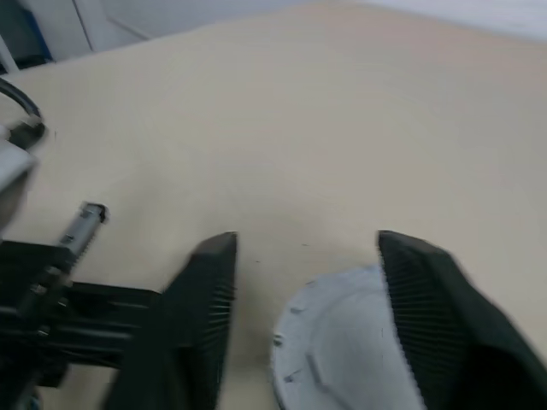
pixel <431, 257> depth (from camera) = 7.6 cm
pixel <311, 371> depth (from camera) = 14.1 cm
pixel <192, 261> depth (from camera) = 7.7 cm
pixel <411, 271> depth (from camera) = 8.0 cm
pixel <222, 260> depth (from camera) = 8.0 cm
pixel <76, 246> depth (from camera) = 15.6 cm
